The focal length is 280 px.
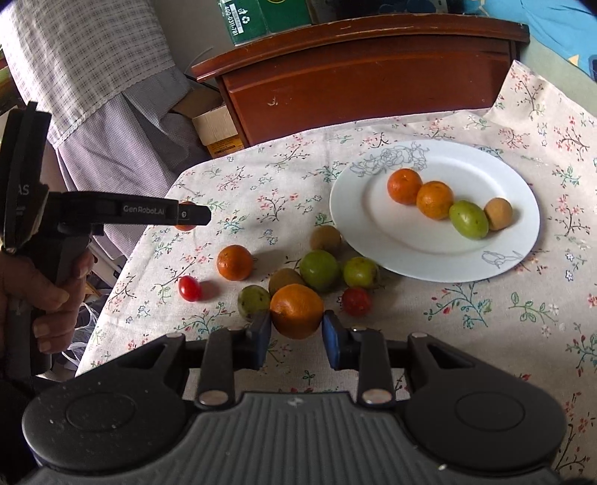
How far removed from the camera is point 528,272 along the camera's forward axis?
0.157m

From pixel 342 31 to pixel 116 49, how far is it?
45.6cm

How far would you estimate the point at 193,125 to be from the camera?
53.6cm

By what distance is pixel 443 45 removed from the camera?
0.254 meters

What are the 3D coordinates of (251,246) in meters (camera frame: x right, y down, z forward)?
(-0.044, -0.005, 0.273)

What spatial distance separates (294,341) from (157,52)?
66.5cm

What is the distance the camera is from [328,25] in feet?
0.842

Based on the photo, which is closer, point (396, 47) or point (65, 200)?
point (65, 200)

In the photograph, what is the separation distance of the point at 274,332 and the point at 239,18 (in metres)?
0.375

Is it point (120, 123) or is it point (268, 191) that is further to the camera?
point (120, 123)

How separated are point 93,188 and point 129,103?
8.44 inches

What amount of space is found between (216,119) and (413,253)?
1.604 ft

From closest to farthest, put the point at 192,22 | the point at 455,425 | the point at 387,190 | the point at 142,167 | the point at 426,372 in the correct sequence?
1. the point at 455,425
2. the point at 426,372
3. the point at 387,190
4. the point at 142,167
5. the point at 192,22

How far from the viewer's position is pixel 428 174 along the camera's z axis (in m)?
0.263

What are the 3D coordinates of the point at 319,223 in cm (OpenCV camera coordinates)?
(2.3, -2.7, 26.4)

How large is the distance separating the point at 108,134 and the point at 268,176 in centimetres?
39.7

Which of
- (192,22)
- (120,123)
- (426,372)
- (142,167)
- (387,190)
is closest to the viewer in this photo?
(426,372)

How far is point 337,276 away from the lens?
0.658 feet

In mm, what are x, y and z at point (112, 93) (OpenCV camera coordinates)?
(-371, -319, 405)

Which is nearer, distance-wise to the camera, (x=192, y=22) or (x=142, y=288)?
(x=142, y=288)

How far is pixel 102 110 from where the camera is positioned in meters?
0.415

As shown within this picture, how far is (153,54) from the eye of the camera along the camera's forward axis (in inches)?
17.51

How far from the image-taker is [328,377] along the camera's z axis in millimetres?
164
